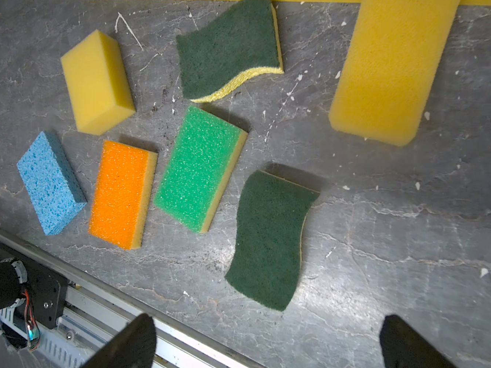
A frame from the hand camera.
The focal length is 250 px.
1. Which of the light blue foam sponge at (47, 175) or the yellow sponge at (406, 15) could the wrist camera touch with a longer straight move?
the light blue foam sponge
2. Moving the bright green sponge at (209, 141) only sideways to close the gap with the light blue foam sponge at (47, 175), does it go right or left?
left
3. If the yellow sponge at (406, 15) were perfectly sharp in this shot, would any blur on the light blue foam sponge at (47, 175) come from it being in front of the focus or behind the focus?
behind the focus
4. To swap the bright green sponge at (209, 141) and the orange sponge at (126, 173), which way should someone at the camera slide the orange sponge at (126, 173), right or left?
right
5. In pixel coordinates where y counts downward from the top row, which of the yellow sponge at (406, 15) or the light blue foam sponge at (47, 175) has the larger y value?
the light blue foam sponge
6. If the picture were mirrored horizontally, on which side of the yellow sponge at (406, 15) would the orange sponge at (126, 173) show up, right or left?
right
